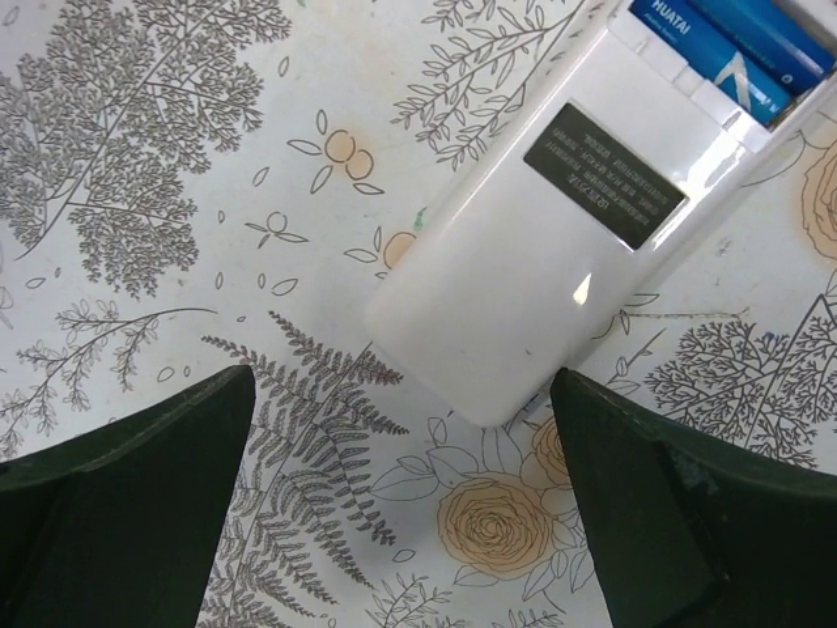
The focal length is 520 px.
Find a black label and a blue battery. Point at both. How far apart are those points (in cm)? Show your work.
Black label: pixel (577, 156), depth ≈ 12.6 cm
Blue battery: pixel (710, 52), depth ≈ 11.8 cm
Gap across the image ≈ 3.7 cm
Depth gap = 12.6 − 11.8 = 0.8 cm
Straight-line distance = √(gap across the image² + depth gap²) = √(3.7² + 0.8²) = 3.8 cm
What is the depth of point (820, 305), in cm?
13.9
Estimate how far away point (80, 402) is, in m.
0.197
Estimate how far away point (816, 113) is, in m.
0.128
